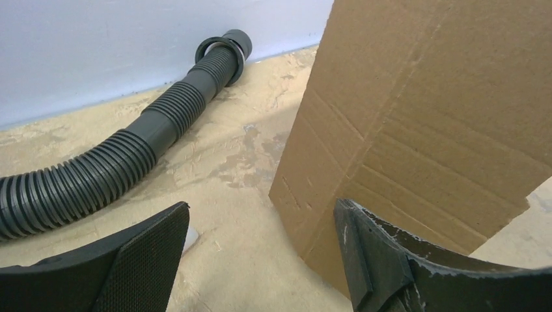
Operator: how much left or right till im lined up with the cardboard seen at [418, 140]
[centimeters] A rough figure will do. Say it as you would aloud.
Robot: Right by seven centimetres.
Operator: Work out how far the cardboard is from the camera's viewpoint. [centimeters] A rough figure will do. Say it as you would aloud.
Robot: Twelve centimetres.
